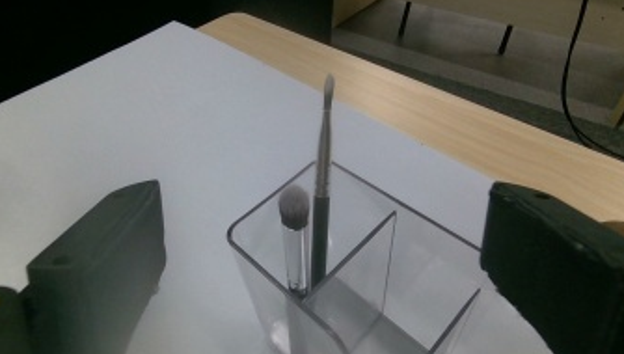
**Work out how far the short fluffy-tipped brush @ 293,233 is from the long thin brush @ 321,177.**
Around 72 millimetres.

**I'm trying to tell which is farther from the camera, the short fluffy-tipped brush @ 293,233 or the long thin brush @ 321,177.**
The long thin brush is the farther one.

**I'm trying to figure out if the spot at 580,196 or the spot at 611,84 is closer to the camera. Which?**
The spot at 580,196 is closer to the camera.

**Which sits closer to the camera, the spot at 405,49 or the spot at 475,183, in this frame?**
The spot at 475,183 is in front.

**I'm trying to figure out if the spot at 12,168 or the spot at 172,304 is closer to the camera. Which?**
The spot at 172,304 is closest.

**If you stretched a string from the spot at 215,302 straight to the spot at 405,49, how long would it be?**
~1643 millimetres

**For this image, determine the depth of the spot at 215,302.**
Close to 250 millimetres.

